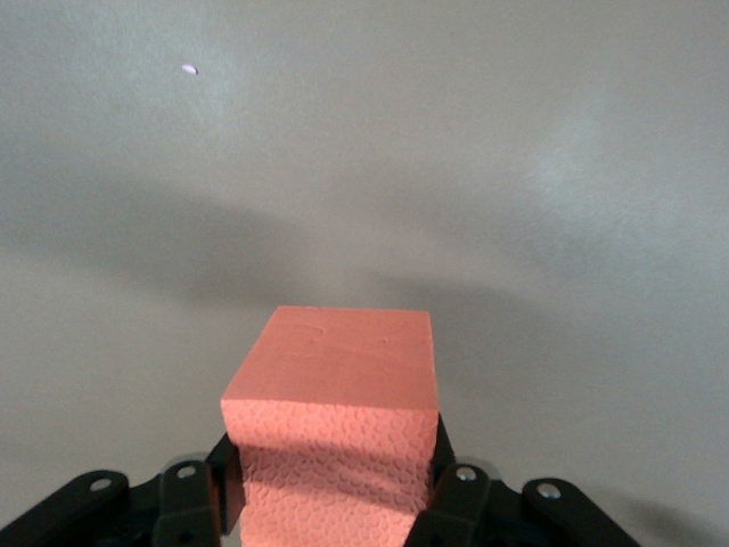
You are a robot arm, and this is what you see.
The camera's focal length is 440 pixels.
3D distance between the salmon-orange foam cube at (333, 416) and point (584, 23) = 272 millimeters
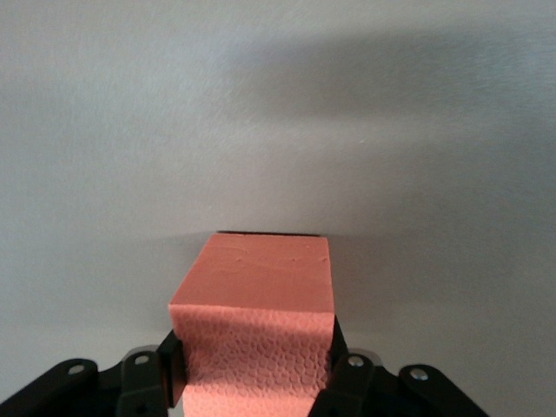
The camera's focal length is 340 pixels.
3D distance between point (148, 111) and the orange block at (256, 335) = 117 millimeters
